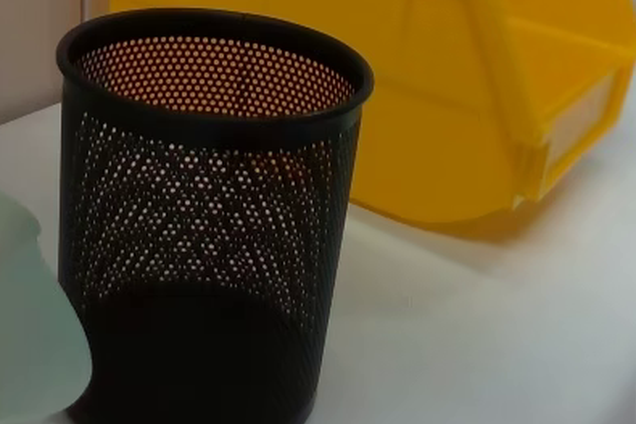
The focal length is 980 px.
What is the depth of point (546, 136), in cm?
34.7
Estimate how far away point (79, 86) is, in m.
0.232
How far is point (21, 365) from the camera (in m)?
0.216
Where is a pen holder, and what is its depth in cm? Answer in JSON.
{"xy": [208, 232], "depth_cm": 23.9}
